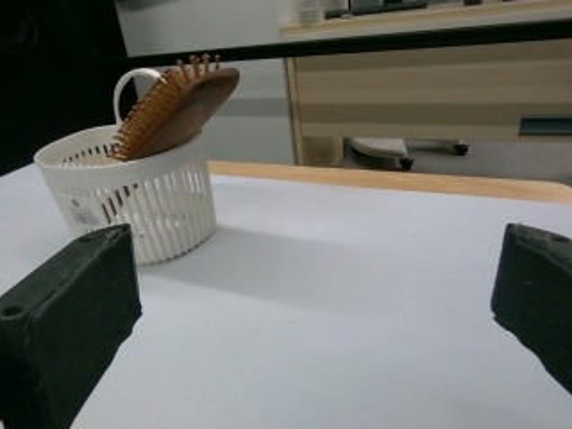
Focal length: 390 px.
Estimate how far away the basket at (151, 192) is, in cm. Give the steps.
Physical span ≈ 13.0 cm
Edges: (58, 204), (209, 184)
Span in pixels = √((209 - 58)² + (204 - 184)²) = 152 px
Distance from the camera = focal length · physical span / span in pixels = 390 · 13.0 / 152 = 33.4 cm
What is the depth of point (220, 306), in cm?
29.1
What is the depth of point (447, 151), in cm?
205.9
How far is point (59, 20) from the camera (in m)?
1.38
